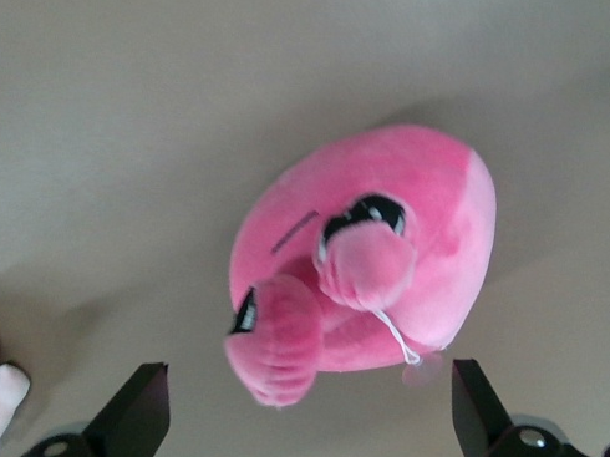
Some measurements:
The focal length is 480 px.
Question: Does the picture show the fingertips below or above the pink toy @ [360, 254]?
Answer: below

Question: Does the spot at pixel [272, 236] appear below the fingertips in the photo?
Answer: no

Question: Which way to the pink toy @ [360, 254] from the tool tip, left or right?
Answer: right

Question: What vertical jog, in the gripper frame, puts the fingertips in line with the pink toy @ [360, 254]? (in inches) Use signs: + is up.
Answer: 1.2

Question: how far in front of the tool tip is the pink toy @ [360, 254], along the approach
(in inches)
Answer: 1.3

